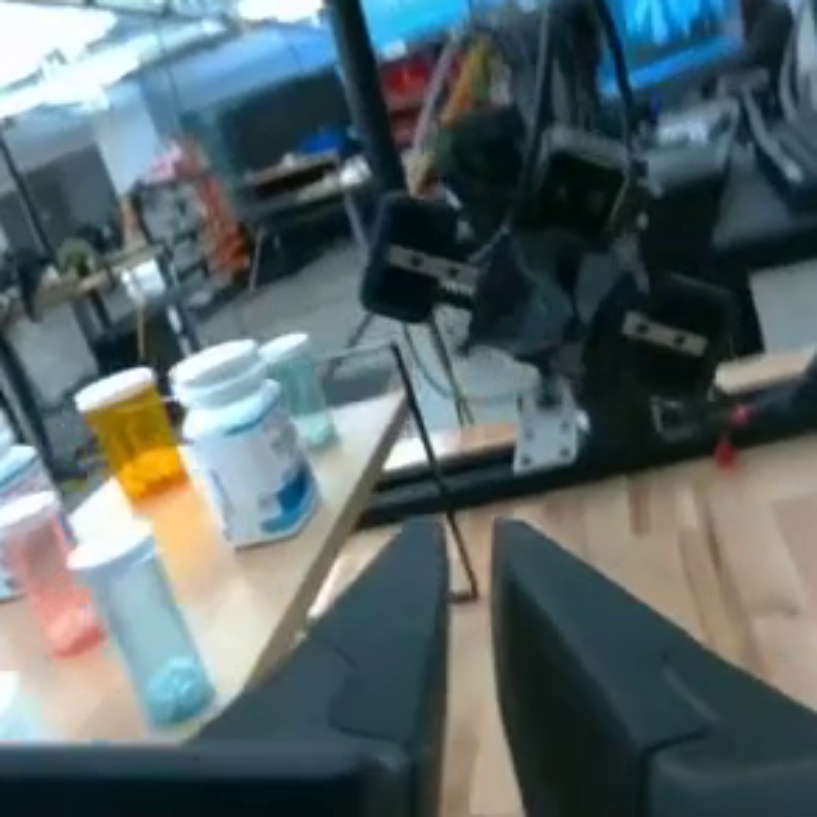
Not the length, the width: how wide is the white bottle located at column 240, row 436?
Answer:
0.047 meters
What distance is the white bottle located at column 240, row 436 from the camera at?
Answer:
0.382 meters
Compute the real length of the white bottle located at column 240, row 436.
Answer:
0.087 meters
